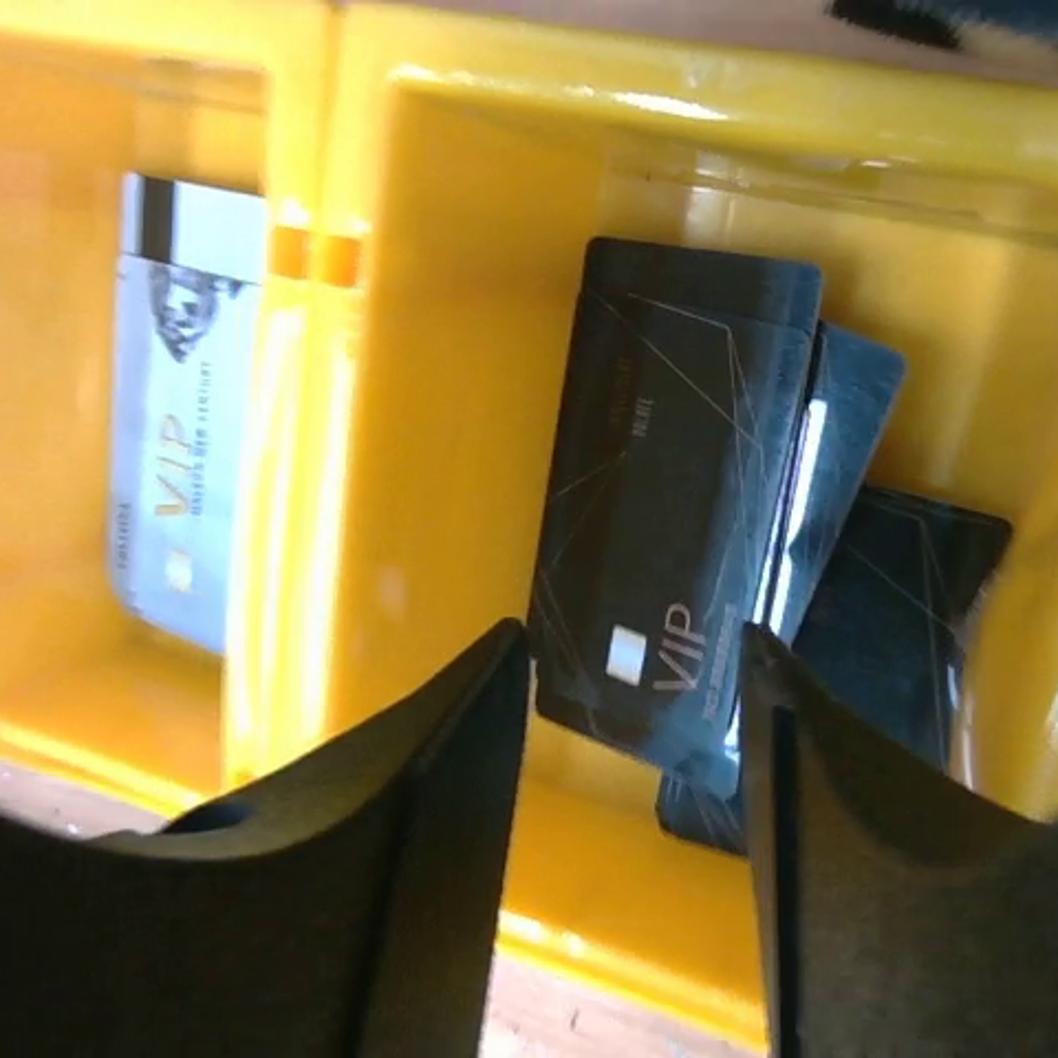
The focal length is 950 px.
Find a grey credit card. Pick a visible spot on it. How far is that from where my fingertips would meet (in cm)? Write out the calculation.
Where the fingertips would meet: pixel (634, 648), depth ≈ 14.9 cm
Grey credit card: pixel (190, 265), depth ≈ 22.2 cm
Forward = object depth - fingertip depth = 22.2 - 14.9 = 7.3 cm
Right of the fingertips ≈ -10.7 cm
Down from the fingertips ≈ -8.0 cm
Total distance = √(forward² + right² + down²) = √(7.3² + (-10.7)² + (-8.0)²) = 15.2 cm
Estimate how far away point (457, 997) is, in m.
0.098
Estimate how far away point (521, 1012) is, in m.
0.250
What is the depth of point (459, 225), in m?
0.150
